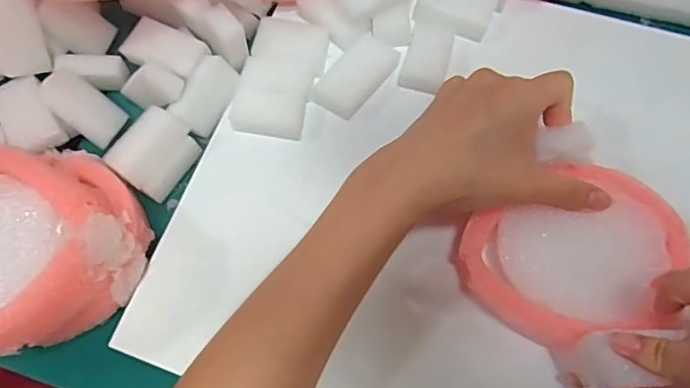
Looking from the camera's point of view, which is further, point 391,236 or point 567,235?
point 567,235

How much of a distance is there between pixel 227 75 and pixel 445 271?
0.576ft

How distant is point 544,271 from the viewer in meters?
0.267

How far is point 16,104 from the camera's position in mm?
303

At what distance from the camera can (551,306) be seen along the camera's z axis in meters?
0.259

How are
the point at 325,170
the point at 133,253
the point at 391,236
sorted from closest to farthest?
the point at 391,236, the point at 133,253, the point at 325,170

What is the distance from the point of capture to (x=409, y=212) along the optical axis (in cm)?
24.0

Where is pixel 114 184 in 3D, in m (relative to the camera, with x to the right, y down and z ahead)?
(-0.126, -0.005, 0.281)

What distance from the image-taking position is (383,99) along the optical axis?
32.8 cm

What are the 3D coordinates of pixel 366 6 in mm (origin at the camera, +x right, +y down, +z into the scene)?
(13, -115, 319)

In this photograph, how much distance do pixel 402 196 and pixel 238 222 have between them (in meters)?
0.107

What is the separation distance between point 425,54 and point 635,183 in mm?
139

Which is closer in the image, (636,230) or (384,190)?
(384,190)

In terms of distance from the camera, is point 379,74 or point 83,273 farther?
point 379,74

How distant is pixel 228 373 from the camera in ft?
0.738

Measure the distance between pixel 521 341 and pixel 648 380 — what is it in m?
0.066

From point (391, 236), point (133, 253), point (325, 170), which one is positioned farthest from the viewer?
point (325, 170)

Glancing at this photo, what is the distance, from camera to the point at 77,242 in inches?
9.20

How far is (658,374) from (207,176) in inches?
9.40

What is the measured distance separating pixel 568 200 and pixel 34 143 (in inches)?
11.46

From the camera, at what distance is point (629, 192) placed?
27.4cm

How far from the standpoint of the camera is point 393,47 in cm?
32.6

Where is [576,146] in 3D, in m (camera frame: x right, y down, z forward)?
(0.116, -0.024, 0.268)
